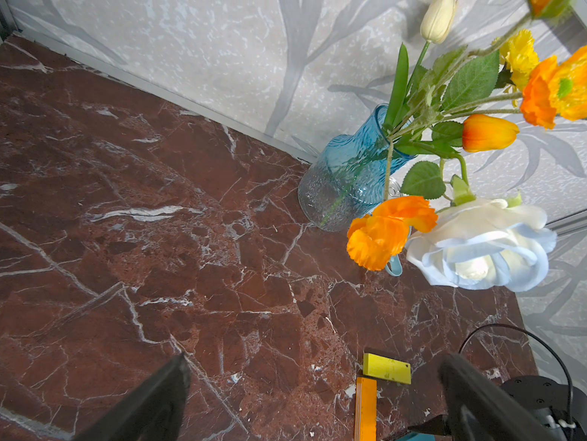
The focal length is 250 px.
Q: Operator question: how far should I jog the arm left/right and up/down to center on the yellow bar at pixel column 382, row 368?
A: right by 10.8 cm, then down by 28.2 cm
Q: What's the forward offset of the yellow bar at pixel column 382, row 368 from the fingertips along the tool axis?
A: approx. 19.9 cm
